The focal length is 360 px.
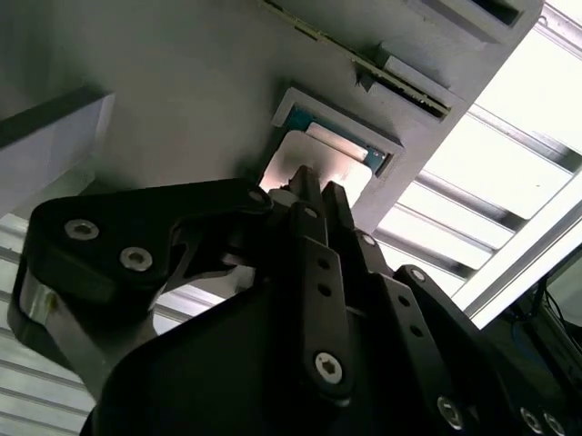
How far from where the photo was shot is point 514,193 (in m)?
0.186

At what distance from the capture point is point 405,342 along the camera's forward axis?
0.078m

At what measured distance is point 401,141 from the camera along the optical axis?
0.541 ft

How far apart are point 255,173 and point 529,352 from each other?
1.755m

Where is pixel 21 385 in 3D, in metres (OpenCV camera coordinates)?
(-0.223, 0.141, 0.296)

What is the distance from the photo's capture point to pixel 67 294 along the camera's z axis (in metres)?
0.070

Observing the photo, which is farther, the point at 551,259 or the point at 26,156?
the point at 551,259

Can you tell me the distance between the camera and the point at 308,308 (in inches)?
2.91

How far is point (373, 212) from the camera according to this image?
18.7 centimetres

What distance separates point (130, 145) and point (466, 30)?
15.3 centimetres

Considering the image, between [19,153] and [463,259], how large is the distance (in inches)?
8.50

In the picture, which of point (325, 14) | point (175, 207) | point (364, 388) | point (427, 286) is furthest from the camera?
point (325, 14)

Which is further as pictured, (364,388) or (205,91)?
(205,91)

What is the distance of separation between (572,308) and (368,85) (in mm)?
1404

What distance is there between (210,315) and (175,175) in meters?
0.122

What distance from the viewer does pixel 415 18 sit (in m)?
0.139

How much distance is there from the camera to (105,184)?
7.26 inches

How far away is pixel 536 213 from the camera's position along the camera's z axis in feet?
0.629

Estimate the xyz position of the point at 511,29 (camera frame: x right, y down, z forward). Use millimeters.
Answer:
(74, -62, 119)

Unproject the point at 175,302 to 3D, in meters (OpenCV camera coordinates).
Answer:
(-0.076, 0.057, 0.238)

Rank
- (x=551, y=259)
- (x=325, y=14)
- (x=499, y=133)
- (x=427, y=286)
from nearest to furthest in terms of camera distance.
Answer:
(x=427, y=286) < (x=325, y=14) < (x=499, y=133) < (x=551, y=259)

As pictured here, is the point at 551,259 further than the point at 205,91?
Yes
